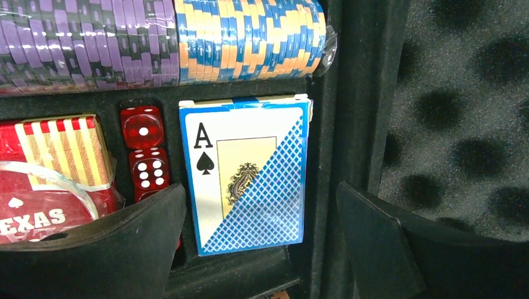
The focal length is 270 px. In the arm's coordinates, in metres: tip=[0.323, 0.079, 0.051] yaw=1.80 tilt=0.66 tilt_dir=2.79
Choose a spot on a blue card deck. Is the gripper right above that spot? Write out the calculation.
Blue card deck: at (246, 181)
Spot straight below the gripper: (250, 184)
Error right in the picture ≈ -0.002 m
Error up in the picture ≈ 0.001 m
Picture right, in the arm's axes = (cos(yaw), sin(yaw)) = (cos(1.80), sin(1.80)) = (-0.227, 0.974)
Picture up, in the arm's axes = (-sin(yaw), cos(yaw)) = (-0.974, -0.227)
Move = error right × picture right + error up × picture up = -0.002 × (-0.227, 0.974) + 0.001 × (-0.974, -0.227) = (-0.001, -0.002) m
New position = tip + move = (0.323, 0.079) + (-0.001, -0.002) = (0.322, 0.077) m
Length of the move = √((-0.001)² + (-0.002)²) = 0.002 m
Lined up (within 0.02 m)? 0.002 < 0.02, so yes
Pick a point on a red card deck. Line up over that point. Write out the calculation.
Red card deck: at (56, 165)
Spot straight below the gripper: (250, 184)
Error right in the picture ≈ -0.085 m
Error up in the picture ≈ 0.025 m
Picture right, in the arm's axes = (cos(yaw), sin(yaw)) = (cos(1.80), sin(1.80)) = (-0.227, 0.974)
Picture up, in the arm's axes = (-sin(yaw), cos(yaw)) = (-0.974, -0.227)
Move = error right × picture right + error up × picture up = -0.085 × (-0.227, 0.974) + 0.025 × (-0.974, -0.227) = (-0.005, -0.088) m
New position = tip + move = (0.323, 0.079) + (-0.005, -0.088) = (0.318, -0.009) m
Length of the move = √((-0.005)² + (-0.088)²) = 0.088 m
Already lined up (within 0.02 m)? 0.088 ≥ 0.02, so no
